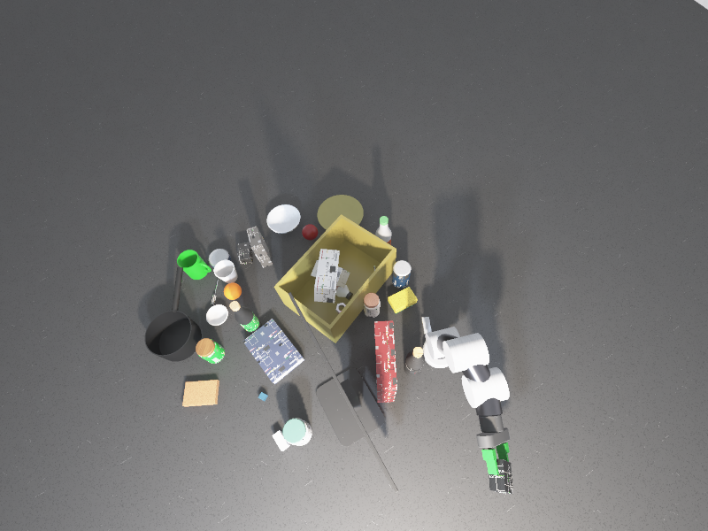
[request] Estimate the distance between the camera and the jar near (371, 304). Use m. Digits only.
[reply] 1.36
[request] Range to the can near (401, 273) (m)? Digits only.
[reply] 1.40
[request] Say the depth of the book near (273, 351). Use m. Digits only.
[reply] 1.39
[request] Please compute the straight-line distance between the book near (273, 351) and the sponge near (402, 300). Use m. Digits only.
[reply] 0.51
